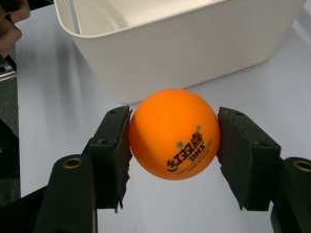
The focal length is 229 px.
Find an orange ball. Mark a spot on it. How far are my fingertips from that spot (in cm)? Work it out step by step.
Where the fingertips would meet: at (168, 120), depth ≈ 11.2 cm
Orange ball: at (173, 133), depth ≈ 8.4 cm
Ahead = object depth - fingertip depth = 8.4 - 11.2 = -2.8 cm
Right of the fingertips ≈ 0.0 cm
Down from the fingertips ≈ 0.3 cm
Distance = √(ahead² + right² + down²) = √((-2.8)² + 0.0² + 0.3²) = 2.8 cm
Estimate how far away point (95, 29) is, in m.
0.349
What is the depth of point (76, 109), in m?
0.336
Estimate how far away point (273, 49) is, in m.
0.300
